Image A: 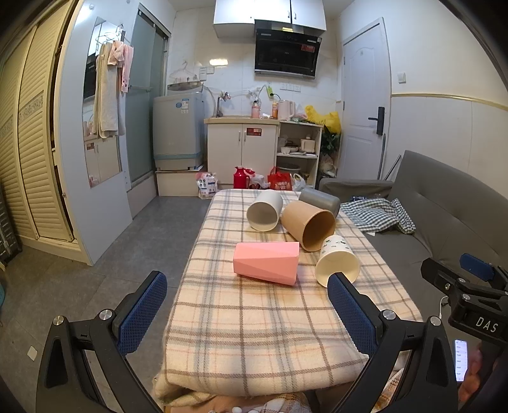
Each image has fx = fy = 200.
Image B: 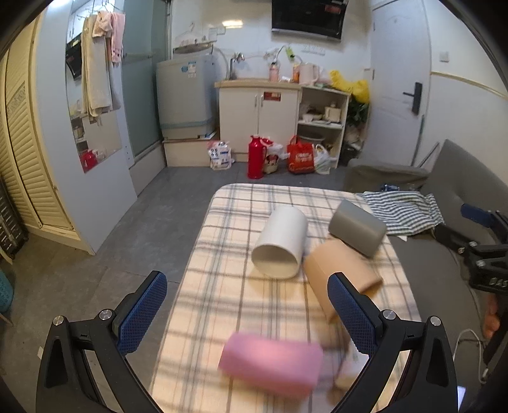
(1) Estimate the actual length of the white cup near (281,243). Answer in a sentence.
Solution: The physical length of the white cup near (281,243) comes to roughly 4.7 inches.
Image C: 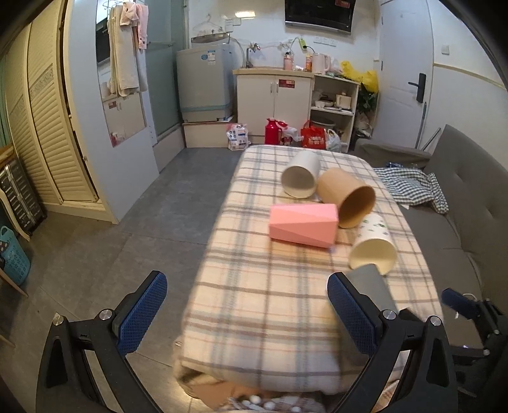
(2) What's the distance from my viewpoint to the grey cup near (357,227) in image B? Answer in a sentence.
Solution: The grey cup near (357,227) in image B sits 11.6 inches from the camera.
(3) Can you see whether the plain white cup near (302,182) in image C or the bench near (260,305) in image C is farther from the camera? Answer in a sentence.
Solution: Between the plain white cup near (302,182) in image C and the bench near (260,305) in image C, the object deeper in the scene is the plain white cup.
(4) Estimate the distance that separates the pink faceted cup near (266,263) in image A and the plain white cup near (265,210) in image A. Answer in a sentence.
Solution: The pink faceted cup near (266,263) in image A and the plain white cup near (265,210) in image A sit about 6.7 inches from each other.
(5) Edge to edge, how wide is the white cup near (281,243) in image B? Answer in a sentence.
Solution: A grasp on the white cup near (281,243) in image B requires a jaw opening of about 2.7 inches.
